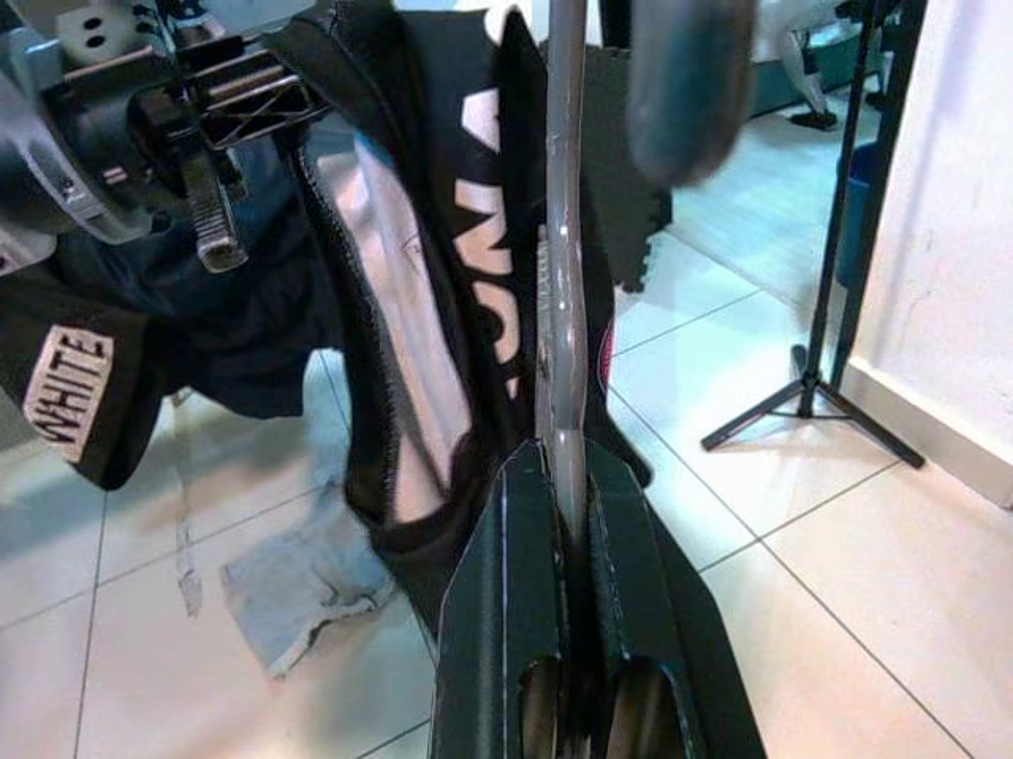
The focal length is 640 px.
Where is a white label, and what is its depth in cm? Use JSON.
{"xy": [72, 372], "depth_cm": 59.9}
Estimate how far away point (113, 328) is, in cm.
59.7
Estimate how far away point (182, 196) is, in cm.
20.1
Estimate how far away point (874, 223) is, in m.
1.01
